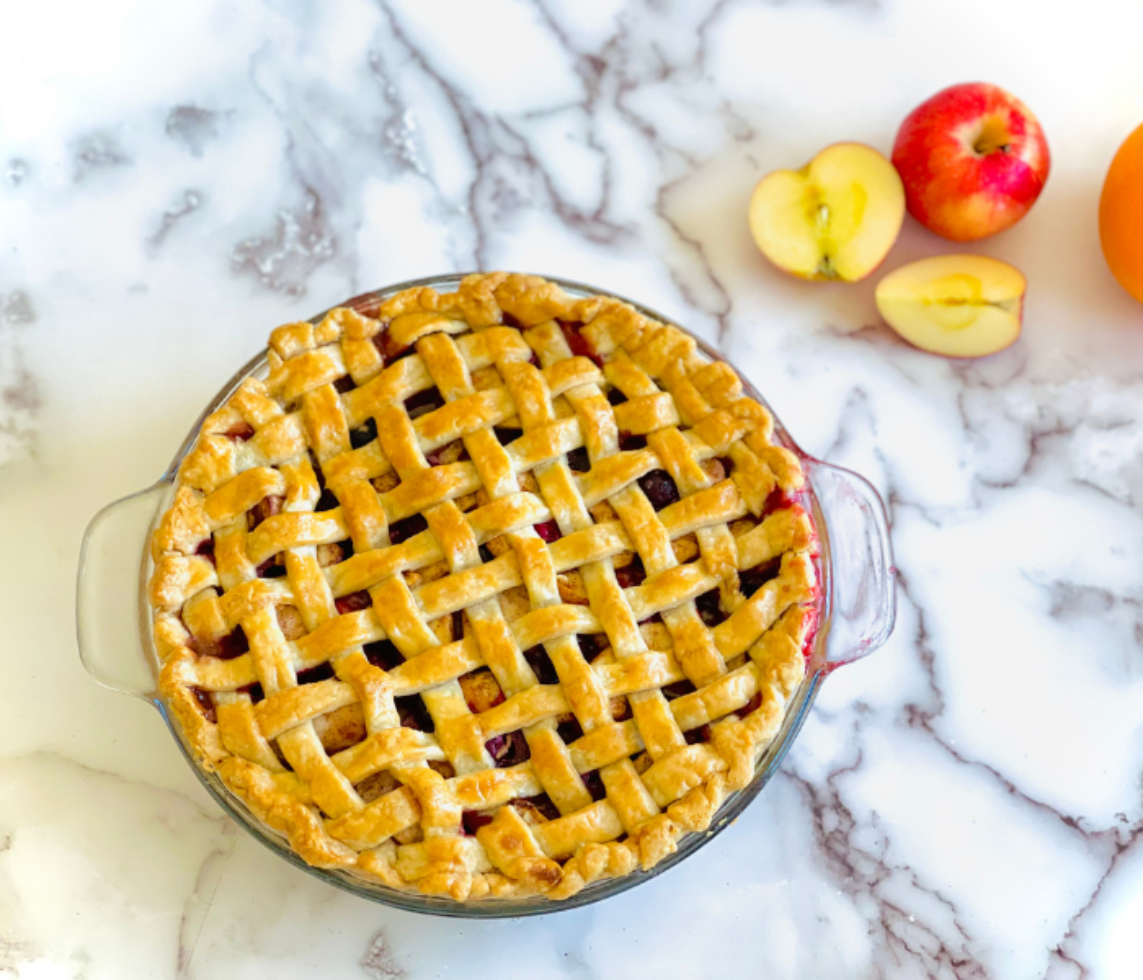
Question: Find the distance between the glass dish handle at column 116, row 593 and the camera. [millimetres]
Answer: Approx. 620 mm

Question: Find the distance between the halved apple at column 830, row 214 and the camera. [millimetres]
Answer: Approx. 682 mm

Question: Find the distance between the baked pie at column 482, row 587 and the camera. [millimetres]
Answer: Approx. 567 mm

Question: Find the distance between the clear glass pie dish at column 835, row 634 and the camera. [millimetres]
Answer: Approx. 606 mm

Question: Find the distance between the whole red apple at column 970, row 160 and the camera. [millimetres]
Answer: Approx. 670 mm

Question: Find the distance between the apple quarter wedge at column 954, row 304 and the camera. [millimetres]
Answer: Approx. 678 mm

